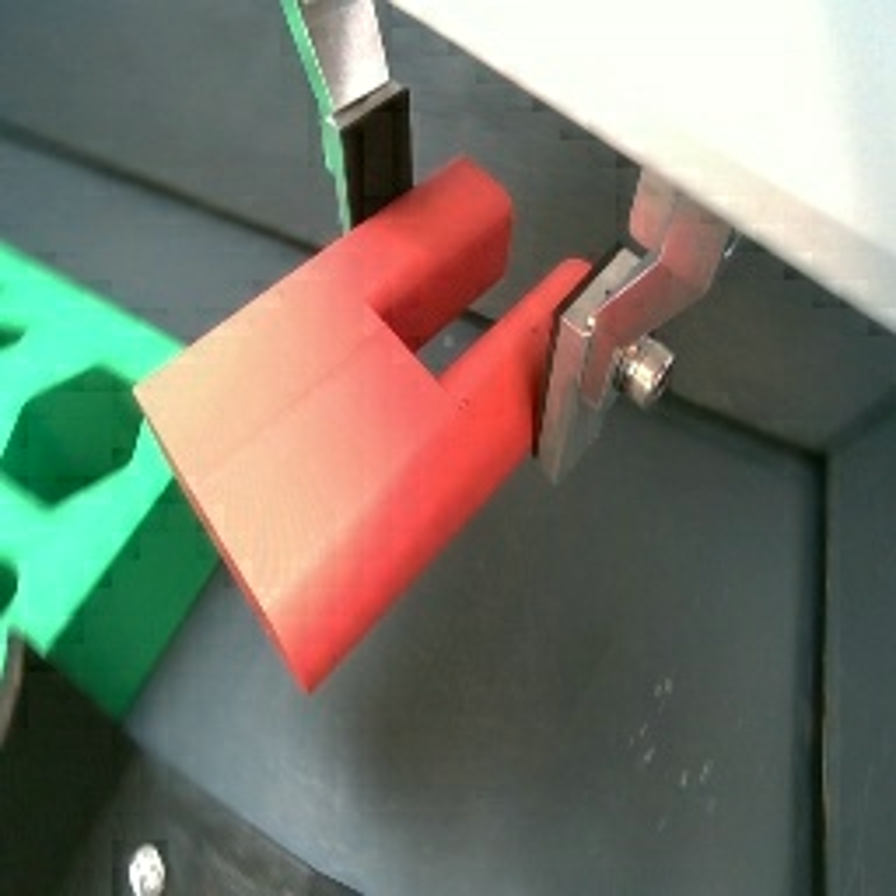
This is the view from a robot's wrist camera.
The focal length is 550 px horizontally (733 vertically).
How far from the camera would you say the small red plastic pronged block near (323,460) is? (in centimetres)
11.5 cm.

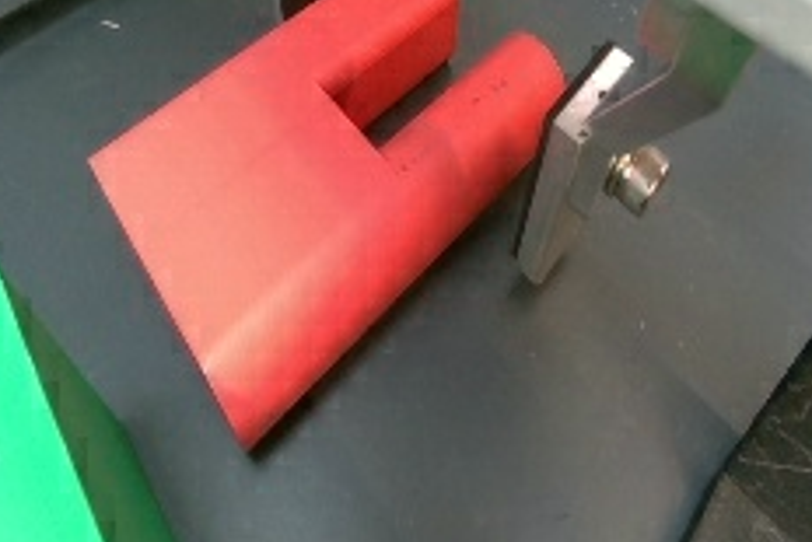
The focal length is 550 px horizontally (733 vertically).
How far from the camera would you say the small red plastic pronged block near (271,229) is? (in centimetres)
11.2 cm.

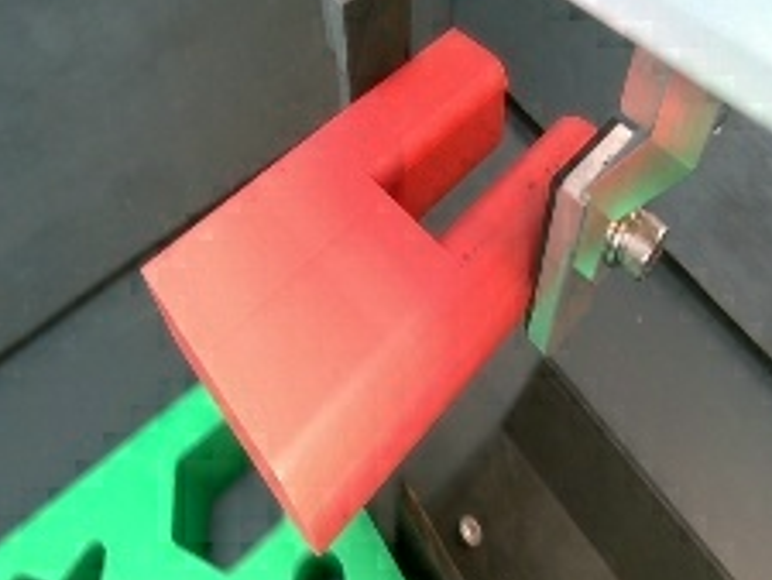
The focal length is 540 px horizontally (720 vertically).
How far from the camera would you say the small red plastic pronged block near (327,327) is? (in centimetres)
11.8 cm.

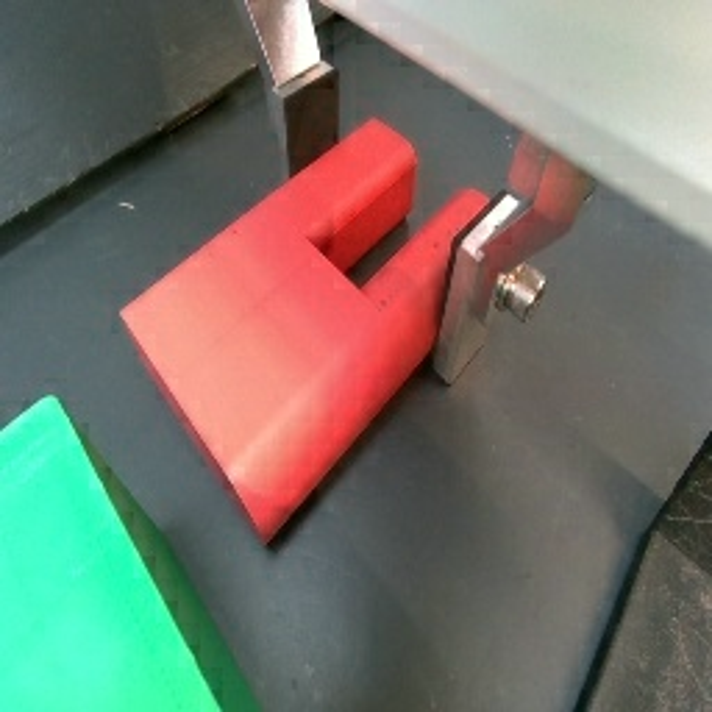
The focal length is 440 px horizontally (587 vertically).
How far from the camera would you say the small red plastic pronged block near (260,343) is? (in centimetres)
11.1 cm.

